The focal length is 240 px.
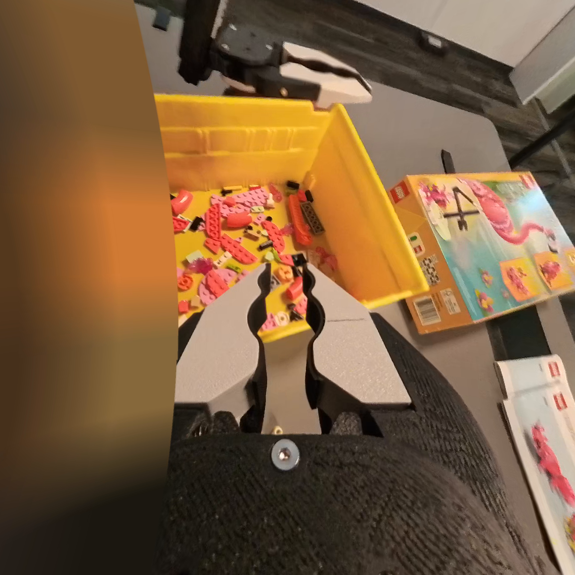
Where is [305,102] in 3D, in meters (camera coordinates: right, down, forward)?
(0.017, -0.180, 0.236)

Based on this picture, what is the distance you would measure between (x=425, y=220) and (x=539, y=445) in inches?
12.35

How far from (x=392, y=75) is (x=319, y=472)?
8.240 ft

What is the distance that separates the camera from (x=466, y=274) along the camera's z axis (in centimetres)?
27.5

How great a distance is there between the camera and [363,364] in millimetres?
74

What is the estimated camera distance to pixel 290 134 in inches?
10.26

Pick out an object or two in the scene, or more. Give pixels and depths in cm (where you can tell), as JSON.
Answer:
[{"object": "yellow bin", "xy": [249, 124], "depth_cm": 23.6}, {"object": "brick box", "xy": [482, 249], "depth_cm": 29.6}, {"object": "small black brick", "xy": [299, 258]}]

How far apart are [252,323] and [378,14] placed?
119.21 inches

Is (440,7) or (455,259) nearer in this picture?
(455,259)

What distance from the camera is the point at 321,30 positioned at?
5.736ft

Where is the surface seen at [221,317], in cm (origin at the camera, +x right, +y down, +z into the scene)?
(-2.5, 1.2, 9.3)

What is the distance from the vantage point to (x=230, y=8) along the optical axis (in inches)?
62.00

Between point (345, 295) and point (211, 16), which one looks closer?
point (345, 295)

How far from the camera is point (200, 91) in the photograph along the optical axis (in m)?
0.34

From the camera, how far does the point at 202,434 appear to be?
2.46 inches

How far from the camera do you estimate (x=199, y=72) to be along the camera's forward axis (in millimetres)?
238

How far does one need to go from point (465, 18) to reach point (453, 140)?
8.919 feet

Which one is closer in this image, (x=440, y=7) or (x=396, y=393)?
(x=396, y=393)
